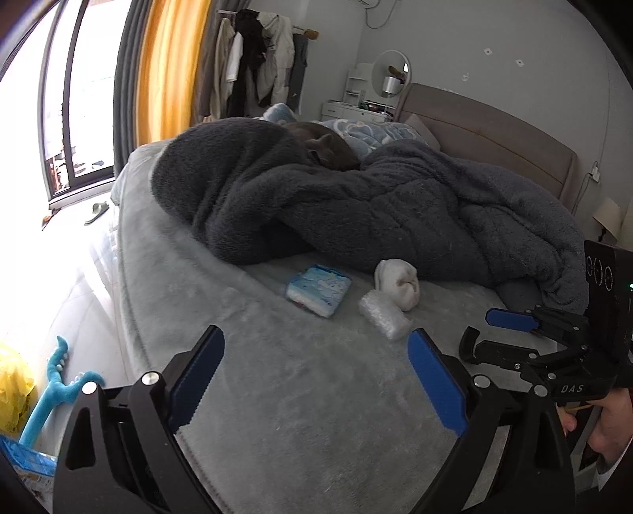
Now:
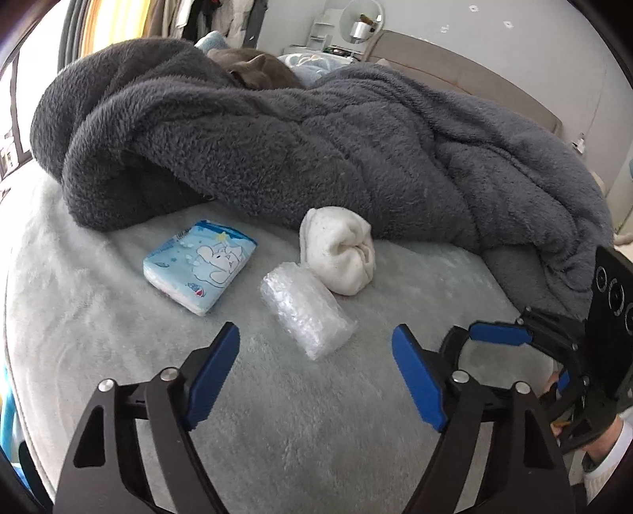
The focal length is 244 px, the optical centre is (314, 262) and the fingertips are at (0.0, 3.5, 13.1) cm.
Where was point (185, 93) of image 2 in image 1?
[315, 186]
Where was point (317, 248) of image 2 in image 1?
[389, 282]
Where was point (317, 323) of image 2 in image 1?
[393, 319]
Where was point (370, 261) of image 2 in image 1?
[417, 291]
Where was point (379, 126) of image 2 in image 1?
[420, 201]
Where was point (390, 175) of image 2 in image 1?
[428, 237]
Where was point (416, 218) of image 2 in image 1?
[444, 265]
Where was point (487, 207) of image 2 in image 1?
[495, 253]
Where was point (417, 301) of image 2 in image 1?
[447, 316]
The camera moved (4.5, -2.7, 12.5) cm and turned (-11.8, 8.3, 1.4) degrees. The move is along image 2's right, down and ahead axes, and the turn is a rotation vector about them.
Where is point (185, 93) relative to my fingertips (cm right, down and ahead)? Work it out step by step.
Same point in image 1: (315, 186)
Lens distortion: too large to triangulate
Depth by eye ~ 11.5 cm
Right of the camera ~ -8.6 cm
Down from the camera ~ -11.2 cm
Offset = (right, down, depth) - fingertips = (-8.6, -11.2, 11.5) - (0.0, 3.5, 13.1) = (-8.6, -14.7, -1.6) cm
Between the fingers? no
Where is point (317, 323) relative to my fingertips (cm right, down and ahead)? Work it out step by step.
Same point in image 1: (393, 319)
Lens distortion: too large to triangulate
Depth by eye ~ 13.6 cm
Right of the camera = (x - centre x) * depth / focal length = (317 - 314) * 13.6 / 244 = 0.2 cm
Down from the camera = (y - centre y) * depth / focal length = (323 - 262) * 13.6 / 244 = 3.4 cm
Offset = (right, down, depth) - fingertips = (0.2, 3.4, 13.6) - (0.0, 3.5, 13.1) = (0.2, -0.1, 0.5) cm
Between the fingers? maybe
